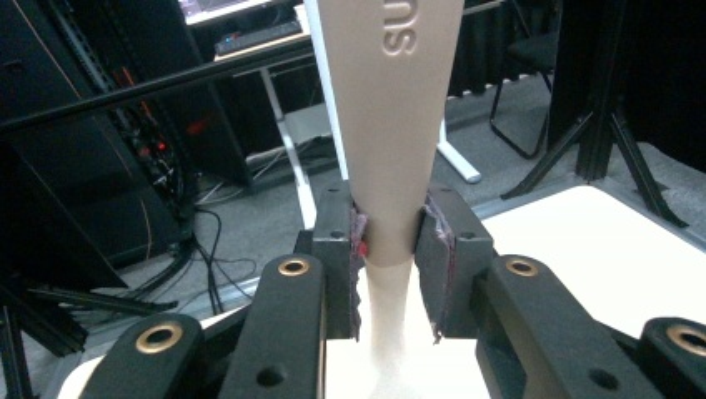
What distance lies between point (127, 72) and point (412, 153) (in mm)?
1846

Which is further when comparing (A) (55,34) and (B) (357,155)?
(A) (55,34)

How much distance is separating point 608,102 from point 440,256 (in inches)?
56.55

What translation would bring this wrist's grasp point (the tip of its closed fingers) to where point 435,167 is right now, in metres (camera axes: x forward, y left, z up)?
(1.643, -0.389, 0.167)

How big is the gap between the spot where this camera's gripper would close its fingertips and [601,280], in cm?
43.2

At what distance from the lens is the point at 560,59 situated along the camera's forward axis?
118.0 cm

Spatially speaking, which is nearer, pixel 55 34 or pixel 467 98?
pixel 55 34

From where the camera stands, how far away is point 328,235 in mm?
78

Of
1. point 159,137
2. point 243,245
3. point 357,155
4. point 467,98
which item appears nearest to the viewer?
point 357,155

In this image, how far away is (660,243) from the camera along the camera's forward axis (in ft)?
1.468

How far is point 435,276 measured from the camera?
86 millimetres

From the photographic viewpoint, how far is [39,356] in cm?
122.7

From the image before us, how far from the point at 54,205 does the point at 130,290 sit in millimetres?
452

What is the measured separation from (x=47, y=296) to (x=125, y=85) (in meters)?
0.917

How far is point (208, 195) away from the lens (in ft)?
6.163

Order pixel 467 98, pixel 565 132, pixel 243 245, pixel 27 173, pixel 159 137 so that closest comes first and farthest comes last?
pixel 27 173 → pixel 565 132 → pixel 243 245 → pixel 159 137 → pixel 467 98

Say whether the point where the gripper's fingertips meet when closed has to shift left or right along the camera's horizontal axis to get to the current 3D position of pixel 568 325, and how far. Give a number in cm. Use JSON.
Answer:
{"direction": "right", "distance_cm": 2.4}

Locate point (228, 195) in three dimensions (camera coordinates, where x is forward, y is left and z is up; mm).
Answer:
(1839, 632, 23)

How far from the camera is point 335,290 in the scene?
0.079 metres

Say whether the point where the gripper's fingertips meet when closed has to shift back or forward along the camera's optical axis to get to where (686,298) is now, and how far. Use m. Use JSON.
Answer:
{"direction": "forward", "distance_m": 0.275}

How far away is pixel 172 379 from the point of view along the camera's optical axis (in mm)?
50

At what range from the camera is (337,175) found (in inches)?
70.73

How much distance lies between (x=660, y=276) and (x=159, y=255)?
5.295 ft

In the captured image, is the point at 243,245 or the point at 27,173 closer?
the point at 27,173

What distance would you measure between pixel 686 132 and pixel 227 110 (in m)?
1.881

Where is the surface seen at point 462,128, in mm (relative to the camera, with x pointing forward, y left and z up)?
(2005, -604, 395)

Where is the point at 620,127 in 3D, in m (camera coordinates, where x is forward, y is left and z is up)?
(1.230, -0.916, 0.250)
